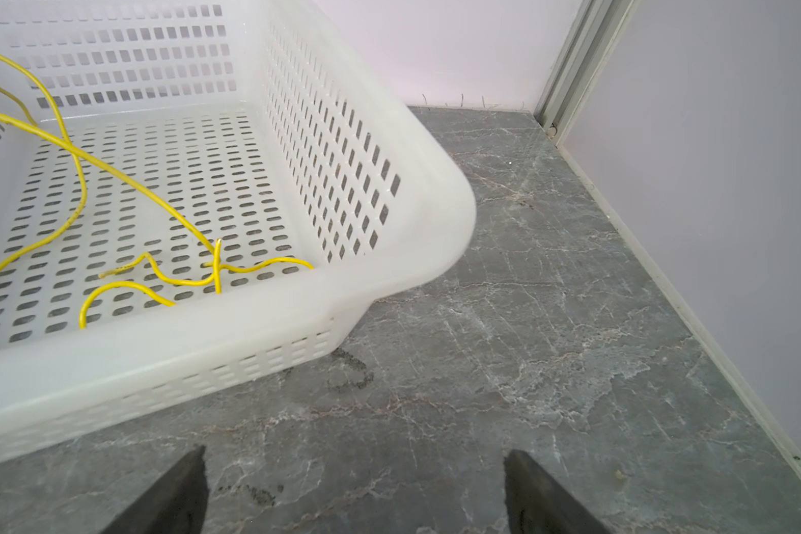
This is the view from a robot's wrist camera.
Homework: given the wrist camera view, must the robot's hand move up or down to point directly at the white basket at pixel (208, 83)?
up
Looking at this frame, should the TCP go left to align with the white basket at pixel (208, 83)?
yes
What's the z-distance of the white basket at pixel (208, 83) from the camera?
approximately 32.4 centimetres
